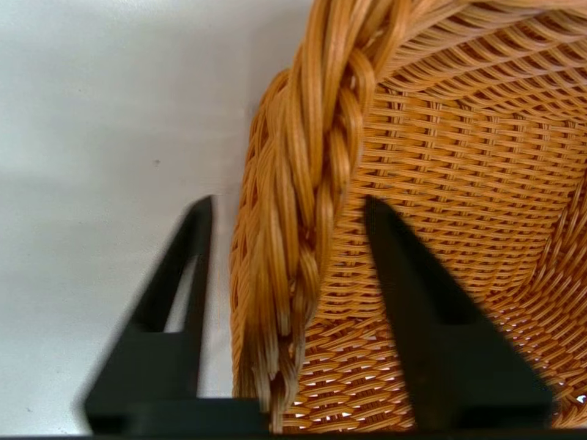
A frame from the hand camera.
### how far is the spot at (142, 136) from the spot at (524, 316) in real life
approximately 24.5 centimetres

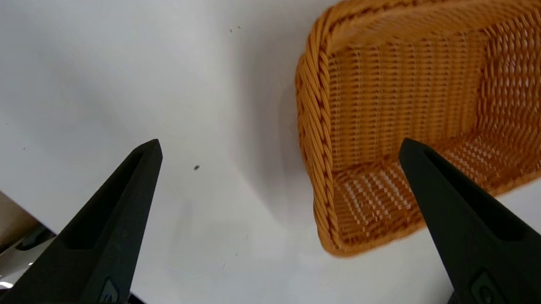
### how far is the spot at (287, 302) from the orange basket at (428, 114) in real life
approximately 27.0 centimetres

